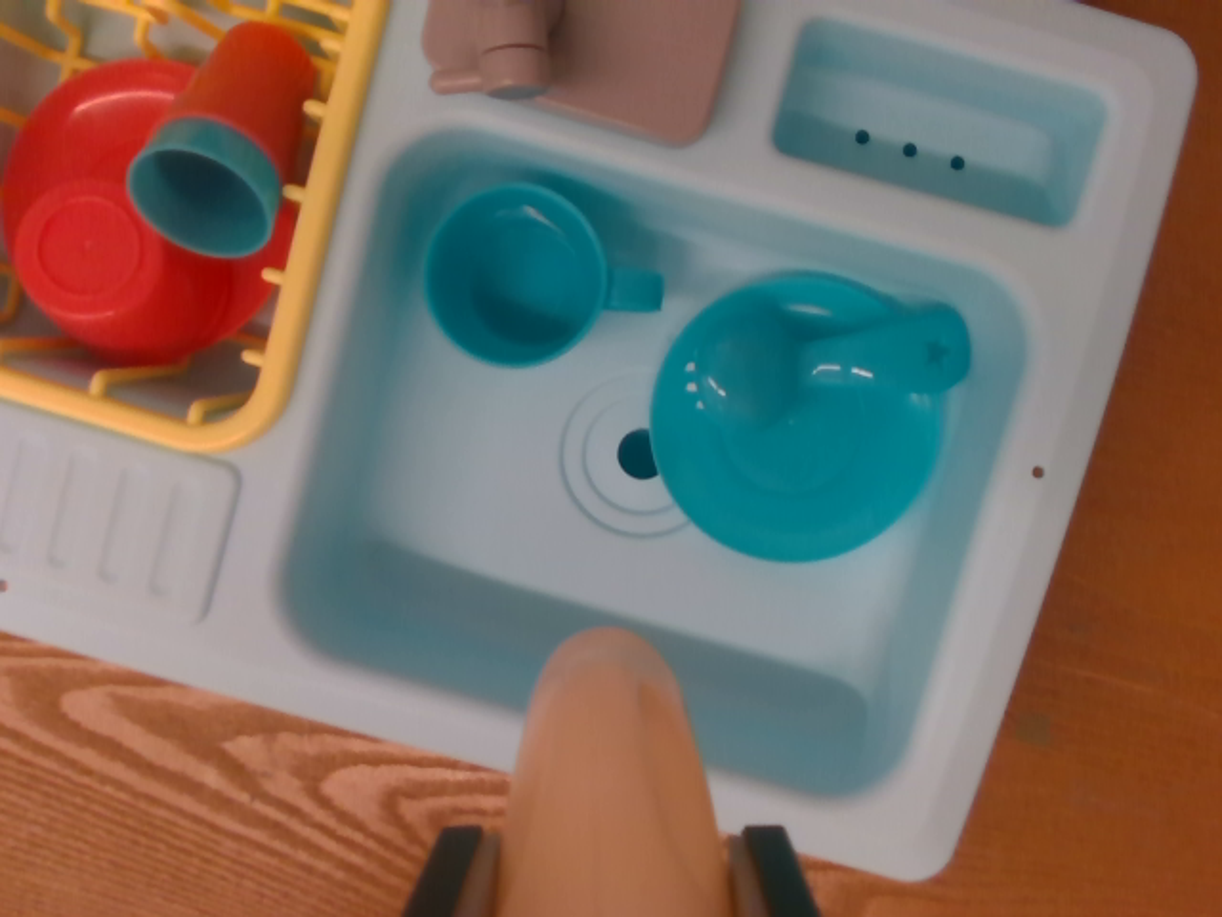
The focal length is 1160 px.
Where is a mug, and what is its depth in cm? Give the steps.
Location: (520, 277)
Edge pixels: (434, 314), (598, 237)
Size in the image = sqrt((598 - 434)^2 + (314 - 237)^2) = 181 px
Real size: about 5.9 cm
Distance from the camera = focal length * real size / size in the image = 1160 * 5.9 / 181 = 37.8 cm
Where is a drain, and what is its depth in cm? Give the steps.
Location: (613, 482)
Edge pixels: (599, 386), (633, 535)
Size in the image = sqrt((633 - 599)^2 + (535 - 386)^2) = 153 px
Real size: about 5.5 cm
Distance from the camera = focal length * real size / size in the image = 1160 * 5.5 / 153 = 41.7 cm
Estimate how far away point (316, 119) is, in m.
0.368
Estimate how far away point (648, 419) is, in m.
0.415
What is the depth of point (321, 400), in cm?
35.8
